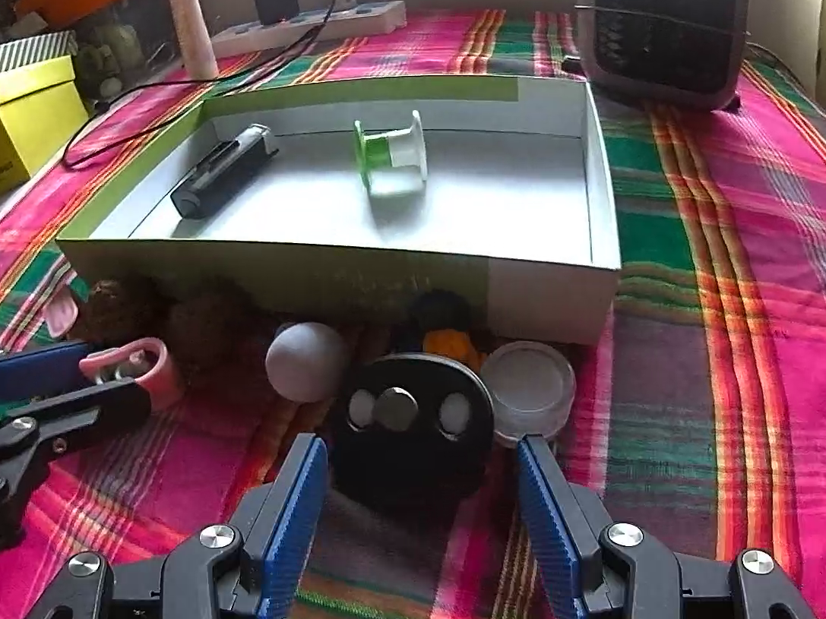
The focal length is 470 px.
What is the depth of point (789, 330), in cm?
13.9
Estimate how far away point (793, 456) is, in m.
0.109
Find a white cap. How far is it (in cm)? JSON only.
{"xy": [530, 379], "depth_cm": 12.9}
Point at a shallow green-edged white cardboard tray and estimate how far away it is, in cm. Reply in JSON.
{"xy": [514, 224], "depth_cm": 18.8}
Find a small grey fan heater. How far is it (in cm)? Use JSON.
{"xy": [661, 8], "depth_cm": 21.1}
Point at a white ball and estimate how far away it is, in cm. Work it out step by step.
Pixel: (306, 358)
Edge pixels: (291, 400), (319, 323)
Apparent size = √((319 - 291)² + (400 - 323)²) = 82 px
Real size ≈ 2.5 cm
Distance = focal length · real size / apparent size = 470 · 2.5 / 82 = 14.3 cm
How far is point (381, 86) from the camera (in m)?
0.234
